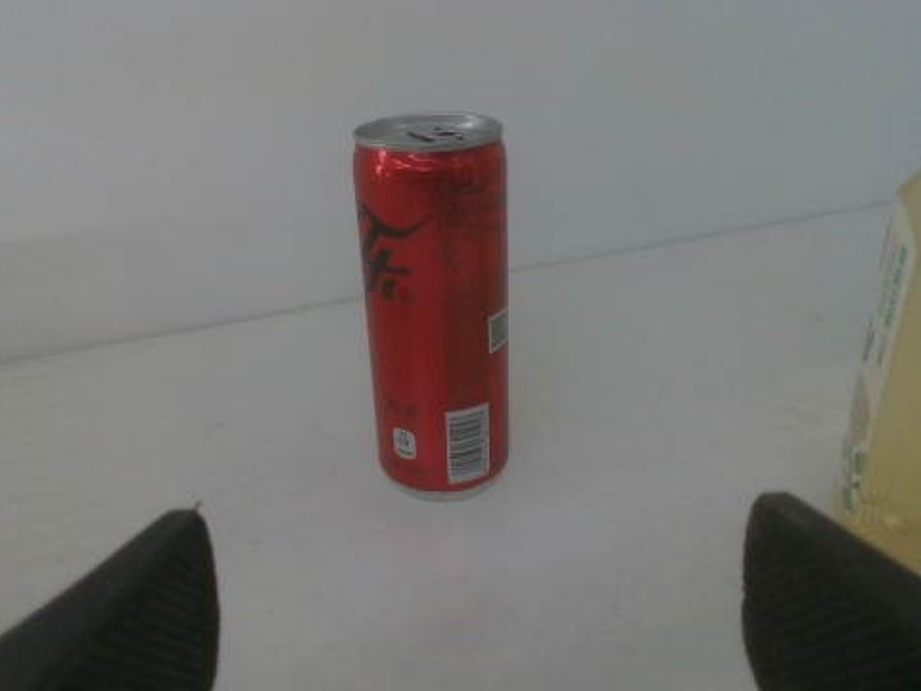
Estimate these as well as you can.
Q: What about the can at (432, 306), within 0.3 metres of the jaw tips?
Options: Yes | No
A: Yes
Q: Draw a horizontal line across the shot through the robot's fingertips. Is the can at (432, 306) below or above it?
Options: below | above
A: above
